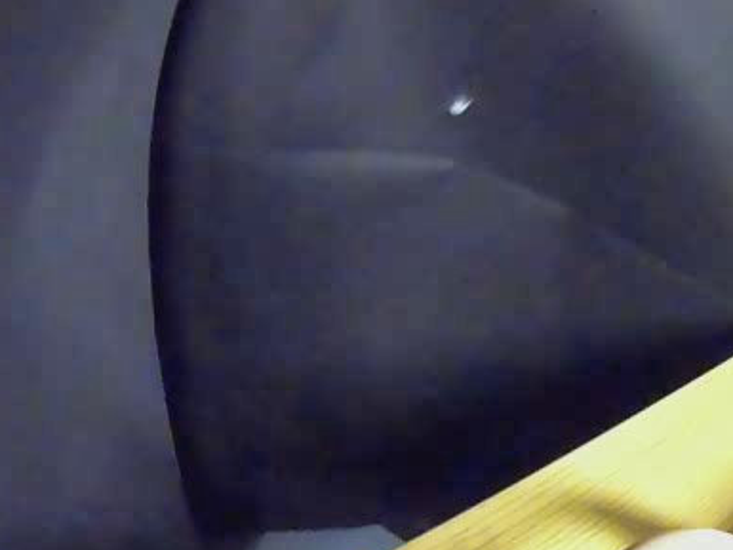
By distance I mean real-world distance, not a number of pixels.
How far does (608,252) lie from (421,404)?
8.61 inches

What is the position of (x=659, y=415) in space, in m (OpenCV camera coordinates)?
(0.155, 0.085, 0.294)

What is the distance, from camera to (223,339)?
47.0 cm

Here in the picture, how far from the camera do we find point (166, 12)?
0.29 meters

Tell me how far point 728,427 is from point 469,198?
0.24 m

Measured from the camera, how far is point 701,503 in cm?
25.9

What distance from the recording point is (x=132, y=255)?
15.17 inches

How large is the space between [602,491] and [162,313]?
12.89 inches

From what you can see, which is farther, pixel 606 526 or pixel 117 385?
pixel 117 385

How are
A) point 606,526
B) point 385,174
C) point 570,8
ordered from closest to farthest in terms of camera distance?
1. point 606,526
2. point 570,8
3. point 385,174

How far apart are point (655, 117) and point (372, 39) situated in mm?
178

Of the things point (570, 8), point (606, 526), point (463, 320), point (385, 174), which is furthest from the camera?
point (463, 320)

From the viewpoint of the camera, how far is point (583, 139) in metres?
0.36

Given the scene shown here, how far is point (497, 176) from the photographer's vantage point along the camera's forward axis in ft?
1.30

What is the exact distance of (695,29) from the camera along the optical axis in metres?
0.29

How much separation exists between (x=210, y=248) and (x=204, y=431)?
0.21 meters

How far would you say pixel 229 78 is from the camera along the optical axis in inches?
13.29

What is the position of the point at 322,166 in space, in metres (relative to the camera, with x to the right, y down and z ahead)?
(-0.031, -0.077, 0.388)

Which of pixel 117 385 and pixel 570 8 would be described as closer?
pixel 570 8

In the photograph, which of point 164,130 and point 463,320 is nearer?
point 164,130

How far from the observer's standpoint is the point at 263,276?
0.44 metres

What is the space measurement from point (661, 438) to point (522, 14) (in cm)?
27.8

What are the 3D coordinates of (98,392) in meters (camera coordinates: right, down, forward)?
(-0.218, 0.087, 0.445)
